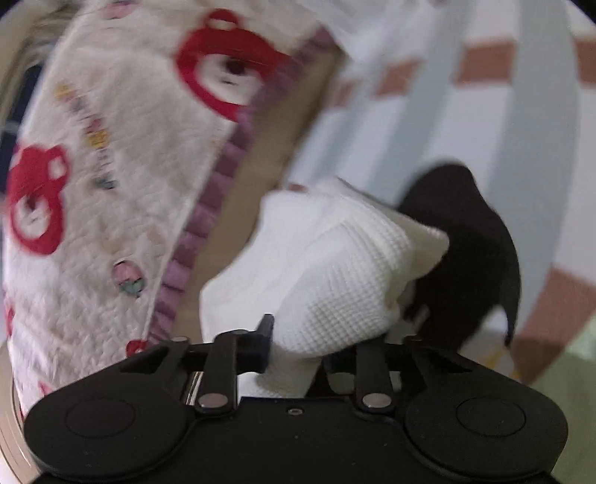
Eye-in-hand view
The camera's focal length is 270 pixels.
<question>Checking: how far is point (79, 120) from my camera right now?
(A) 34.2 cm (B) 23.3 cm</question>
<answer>A</answer>
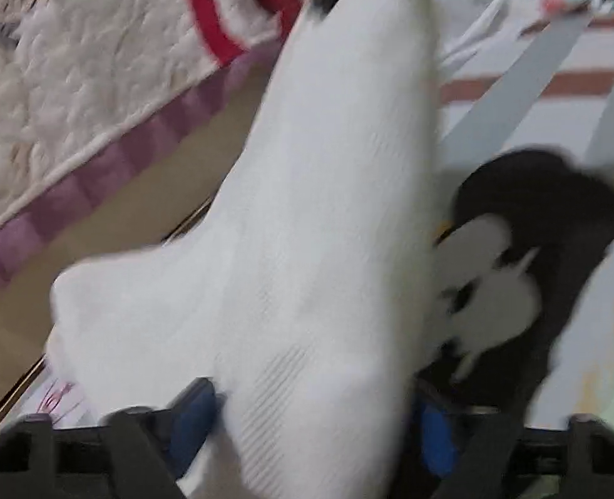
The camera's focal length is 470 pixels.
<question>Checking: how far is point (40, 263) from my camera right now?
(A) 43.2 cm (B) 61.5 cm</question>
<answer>A</answer>
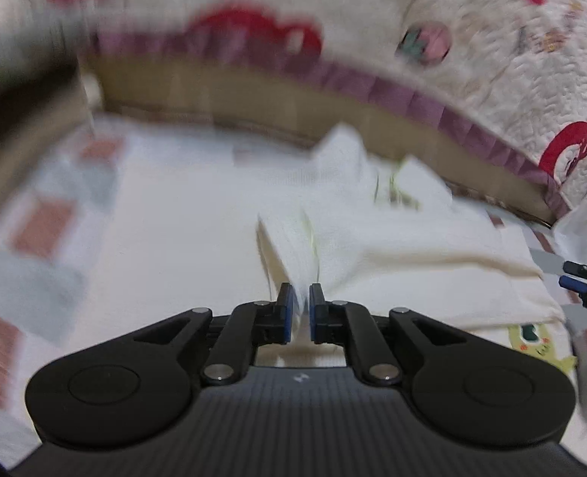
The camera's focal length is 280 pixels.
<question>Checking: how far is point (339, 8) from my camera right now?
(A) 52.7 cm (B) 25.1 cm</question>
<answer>B</answer>
